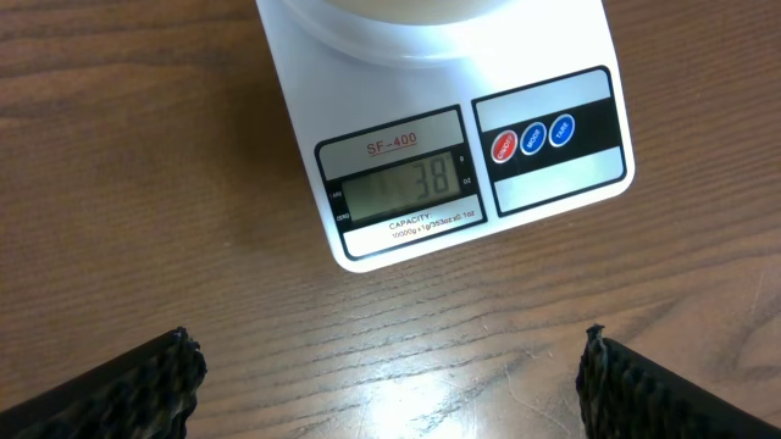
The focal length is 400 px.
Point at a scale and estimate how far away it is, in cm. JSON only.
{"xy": [459, 116], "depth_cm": 17.6}
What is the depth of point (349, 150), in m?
0.172
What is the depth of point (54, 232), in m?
0.181
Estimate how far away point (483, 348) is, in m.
0.200
